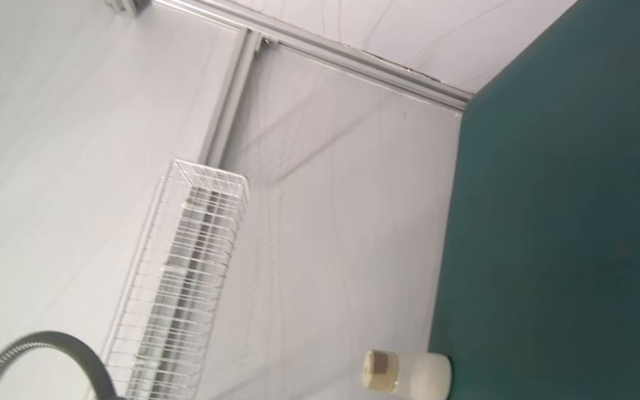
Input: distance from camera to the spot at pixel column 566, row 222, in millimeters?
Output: Estimated at 390 millimeters.
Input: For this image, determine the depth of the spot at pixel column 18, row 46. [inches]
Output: I'd say 28.7 inches.
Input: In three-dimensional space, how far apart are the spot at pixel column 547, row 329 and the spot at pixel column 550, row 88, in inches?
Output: About 10.6 inches apart.
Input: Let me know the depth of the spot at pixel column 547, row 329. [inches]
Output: About 15.0 inches from the camera.
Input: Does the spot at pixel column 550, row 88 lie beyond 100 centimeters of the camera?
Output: no
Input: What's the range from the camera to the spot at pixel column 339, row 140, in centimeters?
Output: Close to 76.9 centimeters.
